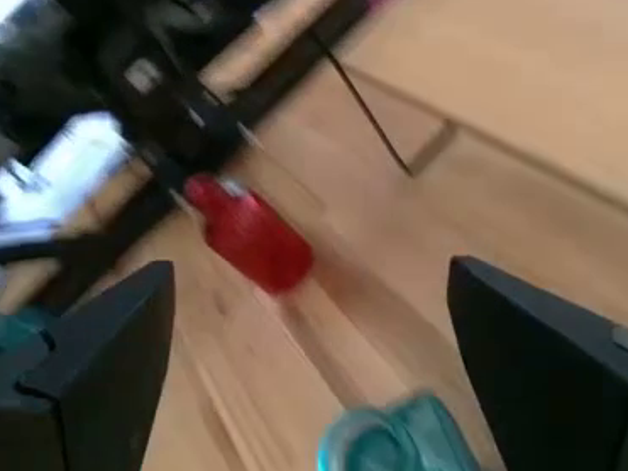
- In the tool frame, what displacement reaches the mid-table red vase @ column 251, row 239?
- 1.9 cm to the left, 13.7 cm down and 29.8 cm forward
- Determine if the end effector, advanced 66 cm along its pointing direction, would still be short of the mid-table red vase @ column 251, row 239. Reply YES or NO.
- NO
